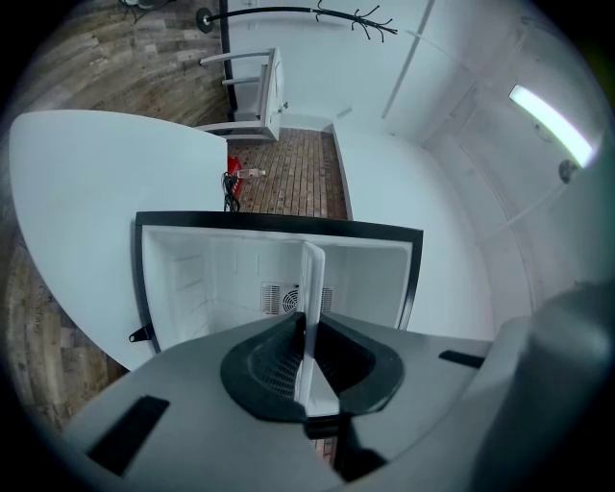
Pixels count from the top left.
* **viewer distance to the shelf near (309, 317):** 0.09 meters
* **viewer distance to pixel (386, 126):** 1.63 meters
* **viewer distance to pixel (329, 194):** 1.18 meters
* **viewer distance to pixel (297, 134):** 1.58 meters
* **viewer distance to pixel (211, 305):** 0.34 meters
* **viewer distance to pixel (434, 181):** 1.42 meters
